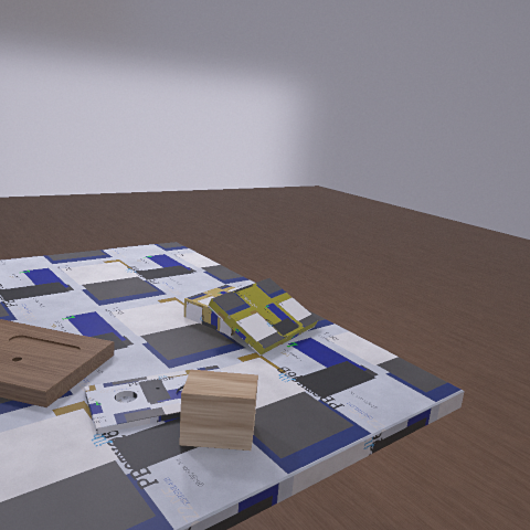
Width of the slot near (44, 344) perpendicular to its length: 25 mm
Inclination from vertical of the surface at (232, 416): 0°
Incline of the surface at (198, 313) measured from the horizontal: 90°
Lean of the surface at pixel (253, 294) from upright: 66°
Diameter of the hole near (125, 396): 27 mm
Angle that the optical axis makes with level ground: 17°
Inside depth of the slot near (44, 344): 3 mm
